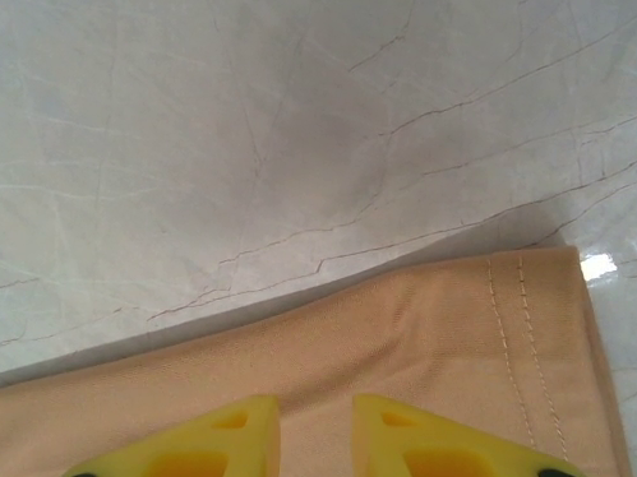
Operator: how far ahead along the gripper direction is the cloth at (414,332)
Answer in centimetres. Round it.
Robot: In the pointing direction, the distance still to close between the jaws and the cloth at (414,332) is 3 centimetres.
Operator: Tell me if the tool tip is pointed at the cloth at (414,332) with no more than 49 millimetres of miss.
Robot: Yes.
